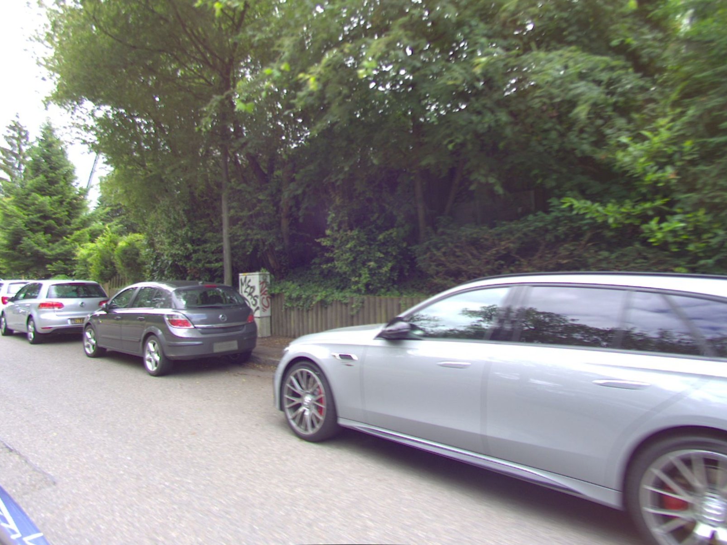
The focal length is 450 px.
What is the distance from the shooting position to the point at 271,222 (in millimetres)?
11119

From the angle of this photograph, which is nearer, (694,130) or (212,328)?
(694,130)

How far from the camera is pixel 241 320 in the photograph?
732 centimetres

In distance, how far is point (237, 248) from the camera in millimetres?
12358

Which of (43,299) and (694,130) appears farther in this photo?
(43,299)

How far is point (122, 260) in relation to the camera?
15166 mm

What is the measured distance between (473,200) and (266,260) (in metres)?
6.07

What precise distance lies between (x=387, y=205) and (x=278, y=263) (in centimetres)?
368

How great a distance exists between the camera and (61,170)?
955 inches

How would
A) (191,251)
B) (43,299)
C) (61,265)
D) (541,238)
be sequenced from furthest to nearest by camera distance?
(61,265), (191,251), (43,299), (541,238)

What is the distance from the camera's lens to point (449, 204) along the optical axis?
35.8ft

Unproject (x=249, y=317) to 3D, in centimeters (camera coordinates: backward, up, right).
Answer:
(-760, -74, -192)

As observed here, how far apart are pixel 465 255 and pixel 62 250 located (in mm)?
23537

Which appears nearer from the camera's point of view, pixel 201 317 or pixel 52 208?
pixel 201 317

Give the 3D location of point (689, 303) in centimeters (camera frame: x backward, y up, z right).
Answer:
(-242, -16, 172)

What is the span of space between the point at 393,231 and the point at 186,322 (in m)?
4.20

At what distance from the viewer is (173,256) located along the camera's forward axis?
41.5 feet

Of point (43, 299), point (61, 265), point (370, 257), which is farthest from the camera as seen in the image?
point (61, 265)

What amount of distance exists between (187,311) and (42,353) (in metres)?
4.47

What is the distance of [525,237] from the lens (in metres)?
6.60

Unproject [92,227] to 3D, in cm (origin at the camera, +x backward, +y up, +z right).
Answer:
(-2519, 246, -1519)

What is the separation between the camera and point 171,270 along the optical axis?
521 inches

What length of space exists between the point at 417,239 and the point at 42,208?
22.6 meters
